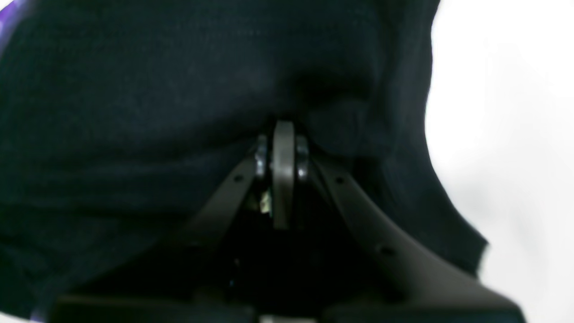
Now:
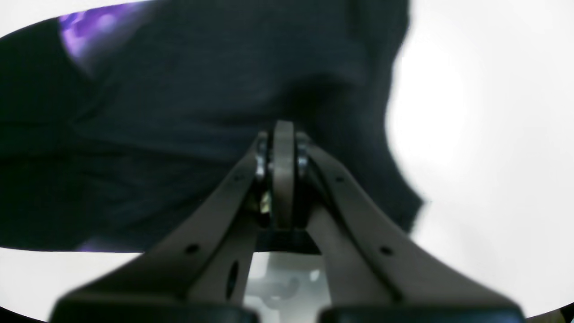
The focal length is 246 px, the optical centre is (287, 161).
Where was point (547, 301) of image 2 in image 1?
out of view
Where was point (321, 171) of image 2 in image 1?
on the gripper
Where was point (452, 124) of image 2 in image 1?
[484, 122]
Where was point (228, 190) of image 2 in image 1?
on the gripper
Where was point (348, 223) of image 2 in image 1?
on the gripper
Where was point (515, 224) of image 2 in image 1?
[570, 254]
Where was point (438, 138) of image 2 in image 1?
[462, 146]
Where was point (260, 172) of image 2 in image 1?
on the gripper
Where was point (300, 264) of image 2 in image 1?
out of view
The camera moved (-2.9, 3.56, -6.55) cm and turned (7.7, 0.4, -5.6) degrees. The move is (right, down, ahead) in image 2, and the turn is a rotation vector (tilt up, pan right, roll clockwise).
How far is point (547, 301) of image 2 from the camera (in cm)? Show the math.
Match in image 1: out of view, so can't triangulate
Depth ≈ 19.2 cm
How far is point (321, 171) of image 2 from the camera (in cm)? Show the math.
Match in image 1: it moves with the camera, so can't triangulate
Depth ≈ 8.8 cm
